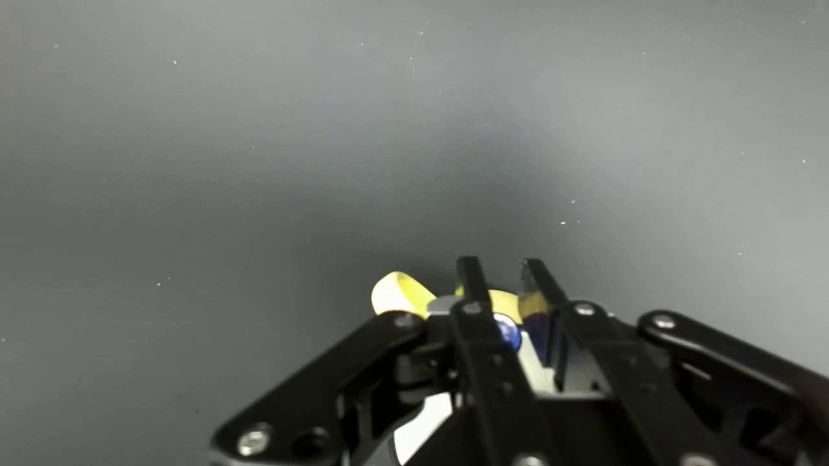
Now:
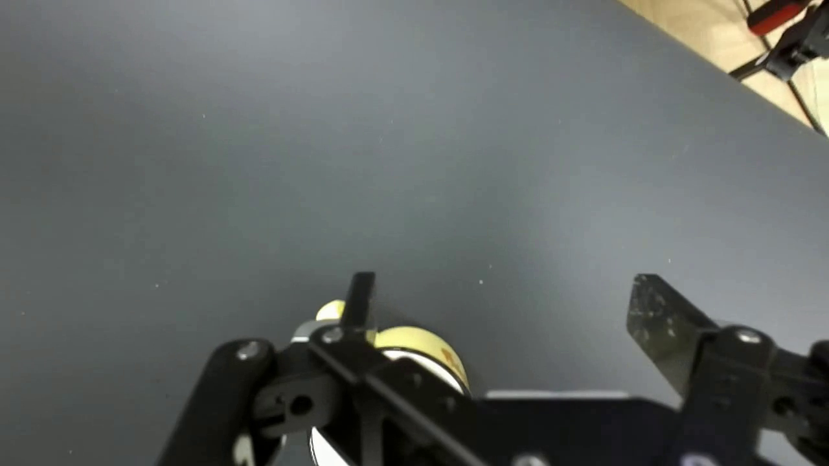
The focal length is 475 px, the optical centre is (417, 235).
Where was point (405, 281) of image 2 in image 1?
[466, 235]
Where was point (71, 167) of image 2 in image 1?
[22, 153]
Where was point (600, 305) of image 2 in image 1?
[717, 231]
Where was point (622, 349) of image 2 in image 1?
[748, 280]
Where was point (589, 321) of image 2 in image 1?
[705, 253]
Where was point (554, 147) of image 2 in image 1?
[640, 34]
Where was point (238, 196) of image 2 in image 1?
[239, 158]
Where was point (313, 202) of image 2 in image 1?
[336, 153]
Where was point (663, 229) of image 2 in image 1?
[793, 122]
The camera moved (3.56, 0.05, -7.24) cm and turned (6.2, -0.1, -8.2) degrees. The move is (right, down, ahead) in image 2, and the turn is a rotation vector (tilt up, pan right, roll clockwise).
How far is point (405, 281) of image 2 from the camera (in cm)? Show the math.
Same point in image 1: (466, 235)
Lens distortion: small
With the camera's turn undone = (466, 235) rotated by (-6.2, 0.1, 8.2) degrees = (463, 294)
Parallax in x = 463 - 405 = 58 px
Pixels from centre = 463 - 417 = 46 px
Depth = (focal length * move right - pixels from centre * move ahead) / parallax = (475 * 3.56 - 46 * (-7.24)) / 58 = (1691 - (-333.04)) / 58 = 2024.04 / 58 = 34.9 cm
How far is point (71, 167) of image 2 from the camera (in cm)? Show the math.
Same point in image 1: (22, 153)
Lens distortion: small
With the camera's turn undone = (22, 153) rotated by (-6.2, 0.1, 8.2) degrees = (43, 151)
Parallax in x = 43 - 71 = -28 px
Pixels from centre = 43 - 417 = -374 px
Depth = (focal length * move right - pixels from centre * move ahead) / parallax = (475 * 3.56 - (-374) * (-7.24)) / (-28) = (1691 - 2707.76) / (-28) = -1016.76 / (-28) = 36.3 cm
